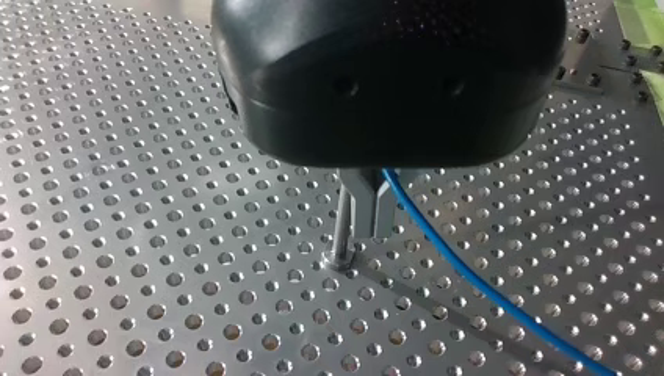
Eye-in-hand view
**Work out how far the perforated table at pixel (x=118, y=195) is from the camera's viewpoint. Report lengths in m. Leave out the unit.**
0.289

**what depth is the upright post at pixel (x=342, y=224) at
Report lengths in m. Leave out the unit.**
0.247

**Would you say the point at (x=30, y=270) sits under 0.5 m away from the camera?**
yes

